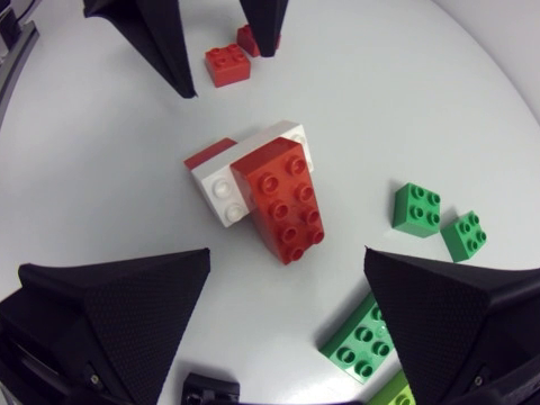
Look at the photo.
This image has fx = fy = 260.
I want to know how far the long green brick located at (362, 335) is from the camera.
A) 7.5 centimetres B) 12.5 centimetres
B
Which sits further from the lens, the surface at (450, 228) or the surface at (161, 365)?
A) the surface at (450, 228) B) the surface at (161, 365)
A
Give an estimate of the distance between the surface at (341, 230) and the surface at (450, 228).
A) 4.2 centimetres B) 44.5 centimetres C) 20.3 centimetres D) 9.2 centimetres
D
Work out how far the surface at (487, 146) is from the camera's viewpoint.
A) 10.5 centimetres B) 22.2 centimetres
B
